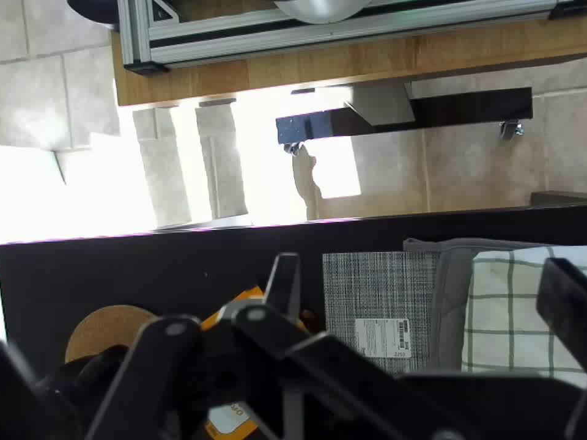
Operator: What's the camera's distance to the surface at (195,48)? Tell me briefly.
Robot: 49.7 centimeters or so.
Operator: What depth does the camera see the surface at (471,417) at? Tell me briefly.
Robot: 8.0 centimeters or so.
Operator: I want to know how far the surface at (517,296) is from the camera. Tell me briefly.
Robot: 41.3 centimeters, roughly.
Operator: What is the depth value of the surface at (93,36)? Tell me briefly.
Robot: Roughly 161.9 centimeters from the viewpoint.
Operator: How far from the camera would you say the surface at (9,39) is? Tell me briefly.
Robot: I'd say 174.0 centimeters.
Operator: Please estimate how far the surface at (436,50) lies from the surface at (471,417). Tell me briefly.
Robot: roughly 44.7 centimeters
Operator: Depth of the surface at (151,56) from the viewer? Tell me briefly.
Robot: About 51.7 centimeters from the camera.
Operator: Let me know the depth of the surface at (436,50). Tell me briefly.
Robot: 45.6 centimeters, roughly.
